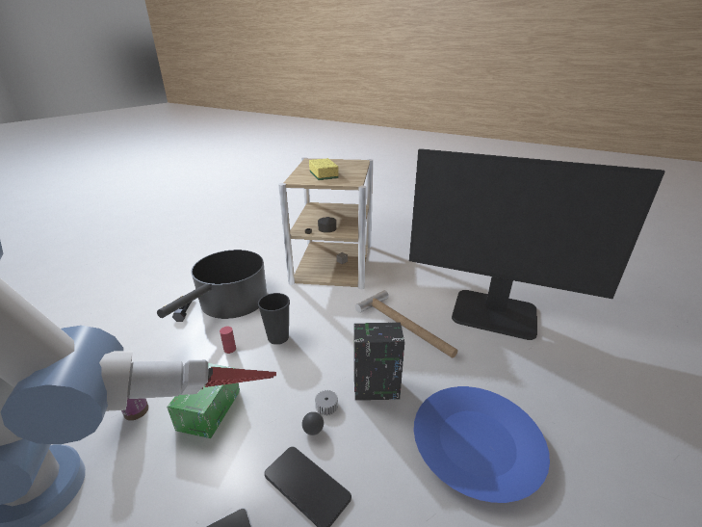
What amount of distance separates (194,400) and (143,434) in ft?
0.425

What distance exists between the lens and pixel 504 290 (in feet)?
3.440

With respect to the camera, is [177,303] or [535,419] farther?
[177,303]

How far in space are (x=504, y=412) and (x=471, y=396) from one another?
6.9 cm

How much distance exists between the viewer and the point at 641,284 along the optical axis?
3.998 ft

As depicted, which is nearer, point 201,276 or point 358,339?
point 358,339

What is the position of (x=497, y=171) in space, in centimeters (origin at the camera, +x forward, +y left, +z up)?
(90.6, -34.4, 21.5)

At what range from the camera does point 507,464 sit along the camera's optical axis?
2.269 ft

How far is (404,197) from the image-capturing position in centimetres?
192.7

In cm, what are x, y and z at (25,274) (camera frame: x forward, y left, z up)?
(128.7, 109.0, -3.6)

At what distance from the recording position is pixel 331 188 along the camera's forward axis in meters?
1.061

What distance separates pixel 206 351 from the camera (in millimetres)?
959

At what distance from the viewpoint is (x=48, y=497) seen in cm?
61.4

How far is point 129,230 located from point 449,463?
149.6cm

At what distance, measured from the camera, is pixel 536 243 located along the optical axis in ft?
3.108

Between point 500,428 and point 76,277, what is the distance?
1330 millimetres
